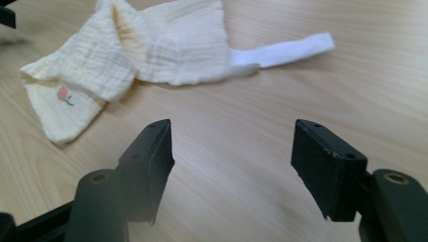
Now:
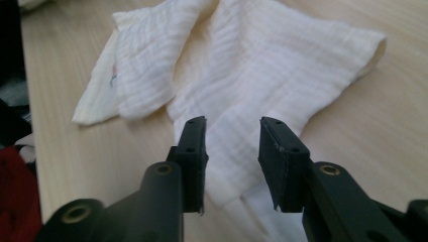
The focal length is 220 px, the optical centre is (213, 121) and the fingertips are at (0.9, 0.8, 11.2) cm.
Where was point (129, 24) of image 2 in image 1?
[45, 69]
